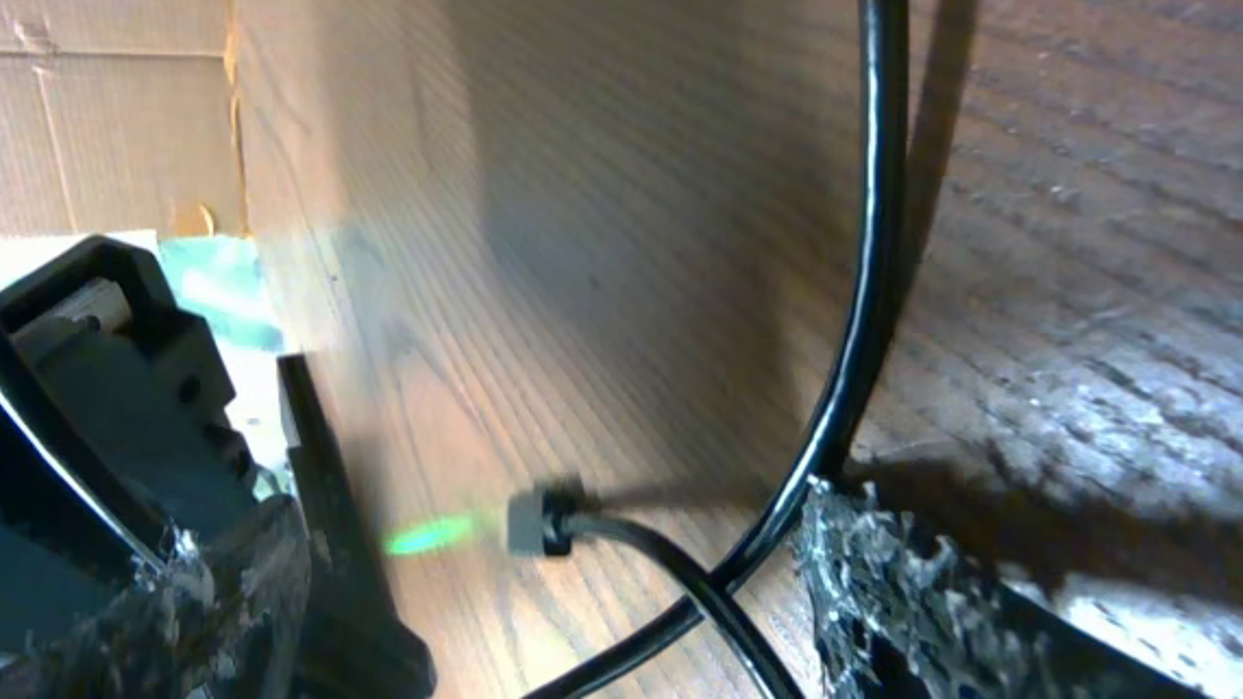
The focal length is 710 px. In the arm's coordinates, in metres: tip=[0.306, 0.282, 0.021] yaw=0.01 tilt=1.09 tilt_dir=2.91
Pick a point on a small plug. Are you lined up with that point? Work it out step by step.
Small plug: pixel (536, 510)
Spot straight below the gripper: (732, 506)
Gap right in the picture ≈ -0.061 m
Gap up in the picture ≈ -0.029 m
Picture right, in the arm's axes = (cos(yaw), sin(yaw)) = (cos(0.01), sin(0.01)) = (1.000, 0.010)
Picture up, in the arm's axes = (-sin(yaw), cos(yaw)) = (-0.010, 1.000)
Move = gap right × picture right + gap up × picture up = -0.061 × (1.000, 0.010) + (-0.029) × (-0.010, 1.000) = (-0.061, -0.030) m
New position = tip + move = (0.306, 0.282) + (-0.061, -0.030) = (0.245, 0.252) m
Length of the move = √((-0.061)² + (-0.030)²) = 0.068 m
Lined up (within 0.02 m)? 0.068 ≥ 0.02, so no
